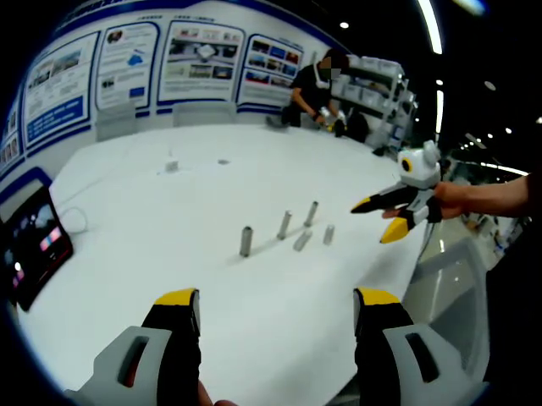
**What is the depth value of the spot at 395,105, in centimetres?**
about 223 cm

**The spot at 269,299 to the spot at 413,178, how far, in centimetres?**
about 30 cm

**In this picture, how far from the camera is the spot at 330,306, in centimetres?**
about 23 cm

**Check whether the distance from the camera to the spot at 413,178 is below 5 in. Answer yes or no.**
no

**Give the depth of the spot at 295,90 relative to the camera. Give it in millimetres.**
about 1290 mm

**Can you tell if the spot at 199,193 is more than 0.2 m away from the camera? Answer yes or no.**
yes

